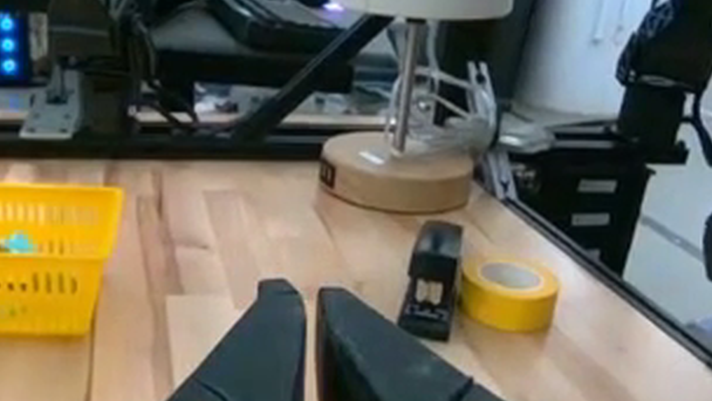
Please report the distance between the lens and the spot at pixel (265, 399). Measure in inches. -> 2.8 inches
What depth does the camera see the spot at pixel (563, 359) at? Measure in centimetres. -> 49.3 centimetres
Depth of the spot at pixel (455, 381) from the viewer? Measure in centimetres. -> 7.8 centimetres
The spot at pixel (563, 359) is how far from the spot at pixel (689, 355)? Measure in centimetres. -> 9.1 centimetres
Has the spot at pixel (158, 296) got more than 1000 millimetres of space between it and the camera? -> No
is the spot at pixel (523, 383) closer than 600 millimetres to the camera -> Yes
